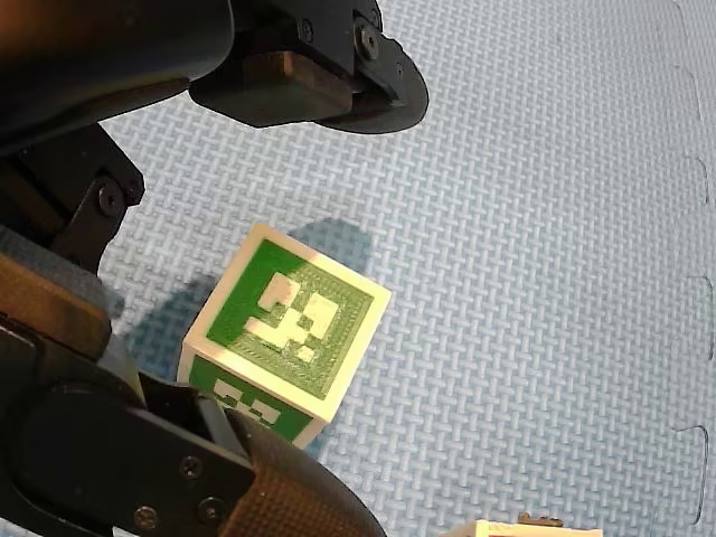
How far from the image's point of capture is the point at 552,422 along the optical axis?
214 millimetres

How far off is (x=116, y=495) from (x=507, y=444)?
0.482 ft

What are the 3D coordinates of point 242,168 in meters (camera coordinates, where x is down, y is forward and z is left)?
(-0.042, 0.229, 0.019)

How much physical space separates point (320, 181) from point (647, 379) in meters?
0.127

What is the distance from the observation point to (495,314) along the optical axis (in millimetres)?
226

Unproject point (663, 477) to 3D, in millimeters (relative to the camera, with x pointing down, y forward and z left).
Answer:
(56, 213, -118)

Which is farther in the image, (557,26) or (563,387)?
(557,26)

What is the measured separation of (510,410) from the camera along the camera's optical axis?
21.3 cm

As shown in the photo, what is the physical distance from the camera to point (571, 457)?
0.689 ft

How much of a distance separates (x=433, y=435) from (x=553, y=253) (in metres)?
0.081

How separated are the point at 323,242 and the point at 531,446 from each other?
0.086m

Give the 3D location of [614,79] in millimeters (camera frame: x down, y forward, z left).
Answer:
(-101, 295, -139)

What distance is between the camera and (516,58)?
0.928 feet

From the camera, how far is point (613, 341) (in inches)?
9.13

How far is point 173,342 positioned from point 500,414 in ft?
0.311

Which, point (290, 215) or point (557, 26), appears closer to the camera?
point (290, 215)

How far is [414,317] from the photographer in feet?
0.720

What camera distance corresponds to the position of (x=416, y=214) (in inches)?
9.29

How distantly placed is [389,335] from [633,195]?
126mm

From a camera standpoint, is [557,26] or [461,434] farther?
[557,26]

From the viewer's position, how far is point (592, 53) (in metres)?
0.299
